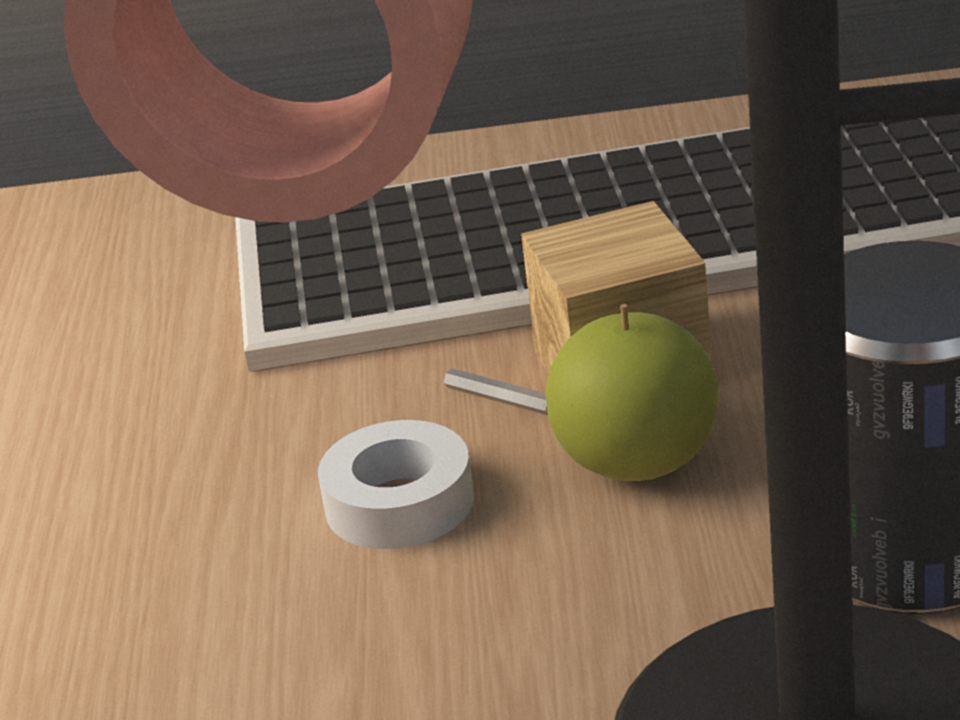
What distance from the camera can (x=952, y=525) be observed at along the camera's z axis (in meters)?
0.688

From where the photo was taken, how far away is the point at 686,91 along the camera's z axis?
116.7 centimetres

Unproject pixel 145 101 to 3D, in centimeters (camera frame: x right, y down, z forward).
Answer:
(-9.2, -7.1, 56.9)

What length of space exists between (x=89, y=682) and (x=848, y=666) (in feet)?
0.892

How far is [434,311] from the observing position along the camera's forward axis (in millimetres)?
894

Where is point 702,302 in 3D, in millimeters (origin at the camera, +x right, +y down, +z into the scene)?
(88, -23, 824)

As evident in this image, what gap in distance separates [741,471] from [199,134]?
298 millimetres

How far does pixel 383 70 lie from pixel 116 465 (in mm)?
379

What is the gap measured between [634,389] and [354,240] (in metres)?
0.232

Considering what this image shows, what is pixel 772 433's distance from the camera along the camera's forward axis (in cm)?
58.3

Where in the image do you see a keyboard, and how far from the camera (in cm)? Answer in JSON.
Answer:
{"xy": [476, 222], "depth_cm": 95.2}

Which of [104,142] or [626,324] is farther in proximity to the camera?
[104,142]

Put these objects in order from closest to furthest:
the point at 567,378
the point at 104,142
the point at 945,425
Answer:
the point at 945,425 → the point at 567,378 → the point at 104,142

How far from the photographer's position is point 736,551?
753mm

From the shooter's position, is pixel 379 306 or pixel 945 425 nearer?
pixel 945 425

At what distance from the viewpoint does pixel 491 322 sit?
2.942ft

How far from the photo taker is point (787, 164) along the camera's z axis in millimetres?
532

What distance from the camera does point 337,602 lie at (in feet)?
2.476
